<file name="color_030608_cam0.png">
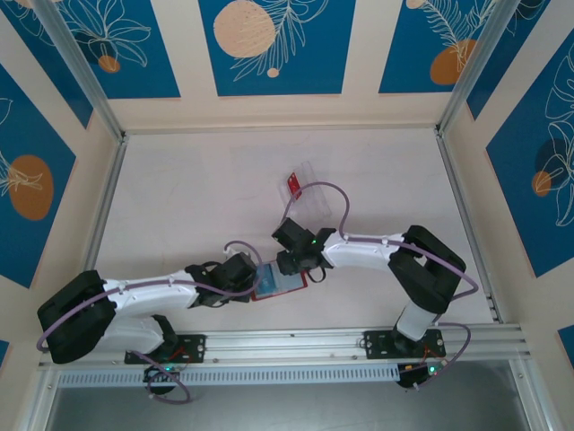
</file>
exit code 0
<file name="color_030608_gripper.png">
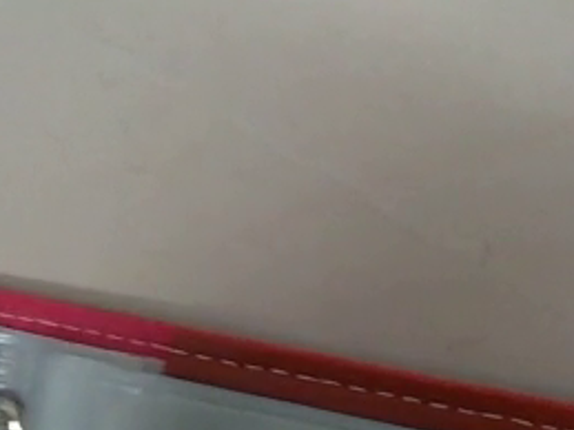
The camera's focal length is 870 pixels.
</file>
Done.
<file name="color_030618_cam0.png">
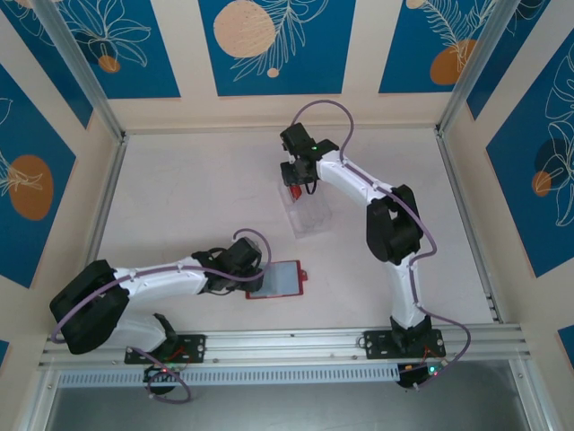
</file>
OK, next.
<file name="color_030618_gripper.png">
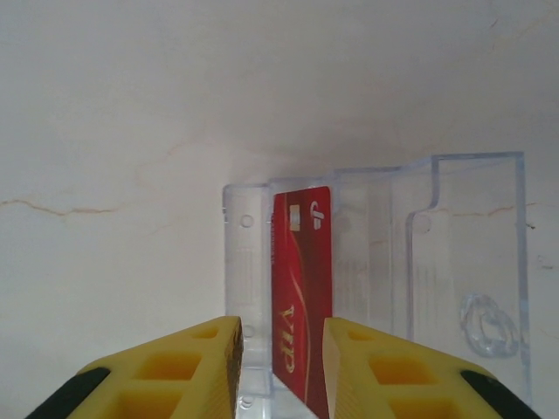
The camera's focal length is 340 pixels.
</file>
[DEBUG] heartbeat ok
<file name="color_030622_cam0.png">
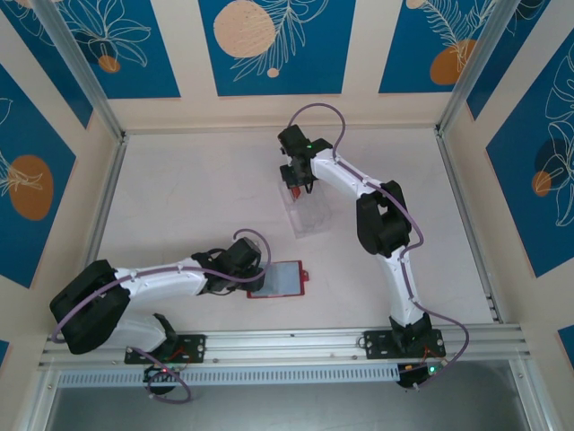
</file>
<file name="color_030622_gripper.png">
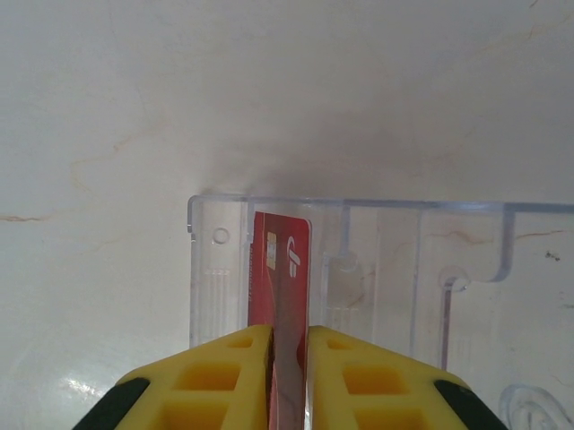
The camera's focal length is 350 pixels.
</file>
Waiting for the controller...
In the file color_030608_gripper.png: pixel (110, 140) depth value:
107 millimetres.
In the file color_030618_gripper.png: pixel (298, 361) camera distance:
139 millimetres.
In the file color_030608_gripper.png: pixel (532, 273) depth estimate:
97 millimetres.
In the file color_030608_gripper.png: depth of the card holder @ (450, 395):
99 millimetres.
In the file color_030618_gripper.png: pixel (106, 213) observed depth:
199 millimetres.
